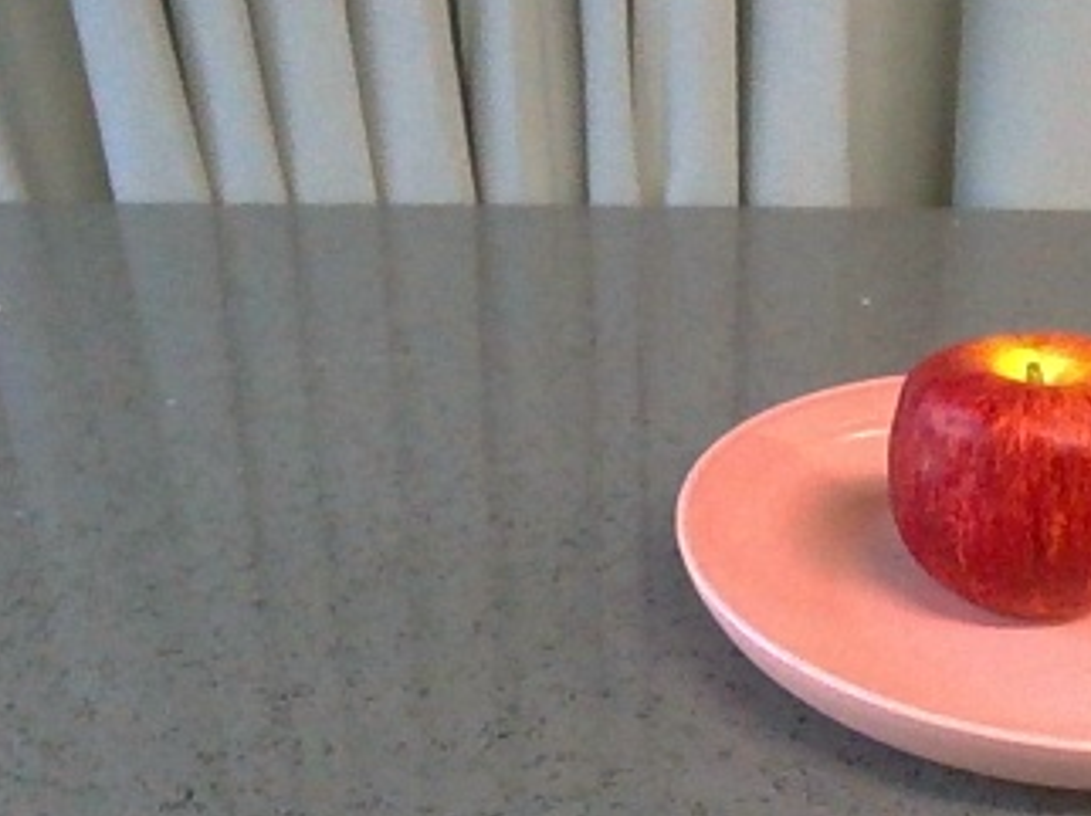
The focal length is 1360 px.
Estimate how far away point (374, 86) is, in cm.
68.4
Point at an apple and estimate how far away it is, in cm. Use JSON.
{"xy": [1031, 472], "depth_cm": 31.0}
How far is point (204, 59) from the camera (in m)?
0.665
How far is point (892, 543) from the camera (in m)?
0.382
